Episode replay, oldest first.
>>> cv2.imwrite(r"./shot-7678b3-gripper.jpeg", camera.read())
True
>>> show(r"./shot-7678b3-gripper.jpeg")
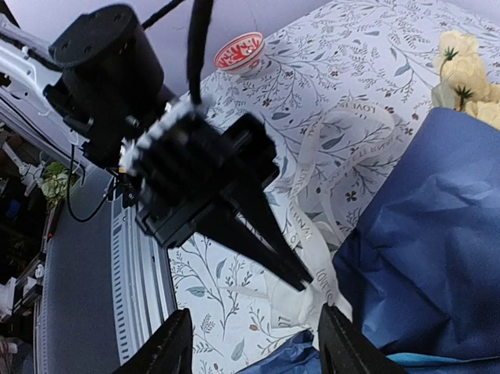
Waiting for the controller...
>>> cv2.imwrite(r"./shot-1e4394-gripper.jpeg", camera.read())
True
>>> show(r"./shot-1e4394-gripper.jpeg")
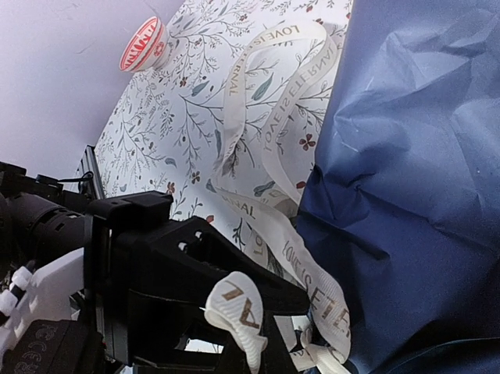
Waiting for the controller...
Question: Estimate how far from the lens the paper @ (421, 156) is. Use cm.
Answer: about 10.7 cm

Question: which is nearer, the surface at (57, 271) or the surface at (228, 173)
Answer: the surface at (57, 271)

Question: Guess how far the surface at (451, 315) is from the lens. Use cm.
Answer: about 8.3 cm

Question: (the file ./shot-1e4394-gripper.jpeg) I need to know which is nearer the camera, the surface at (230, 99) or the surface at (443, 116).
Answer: the surface at (443, 116)

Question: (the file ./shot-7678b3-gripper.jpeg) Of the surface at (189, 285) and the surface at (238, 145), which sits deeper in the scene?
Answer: the surface at (189, 285)

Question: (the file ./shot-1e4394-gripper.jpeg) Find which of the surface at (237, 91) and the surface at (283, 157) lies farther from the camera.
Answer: the surface at (237, 91)

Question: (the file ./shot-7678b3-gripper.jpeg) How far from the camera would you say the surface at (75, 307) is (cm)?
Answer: about 44.2 cm

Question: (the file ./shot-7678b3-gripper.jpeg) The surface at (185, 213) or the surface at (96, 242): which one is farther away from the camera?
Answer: the surface at (96, 242)

